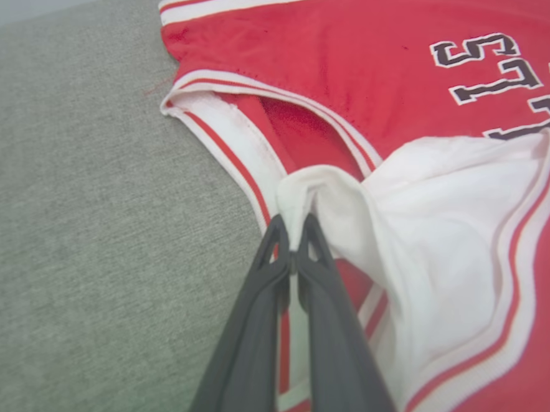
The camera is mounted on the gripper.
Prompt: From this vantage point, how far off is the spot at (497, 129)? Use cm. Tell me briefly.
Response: The estimated depth of the spot at (497, 129) from the camera is 14.8 centimetres.

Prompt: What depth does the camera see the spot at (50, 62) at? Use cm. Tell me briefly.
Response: From the viewpoint of this photo, the spot at (50, 62) is 19.5 centimetres away.

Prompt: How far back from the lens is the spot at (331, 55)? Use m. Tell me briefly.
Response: The estimated depth of the spot at (331, 55) from the camera is 0.177 metres.

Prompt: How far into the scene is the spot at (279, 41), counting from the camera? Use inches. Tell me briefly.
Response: Along the camera's viewing axis, the spot at (279, 41) is 7.2 inches out.

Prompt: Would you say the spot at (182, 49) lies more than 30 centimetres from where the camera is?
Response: no

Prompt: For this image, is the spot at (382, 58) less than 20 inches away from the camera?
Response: yes

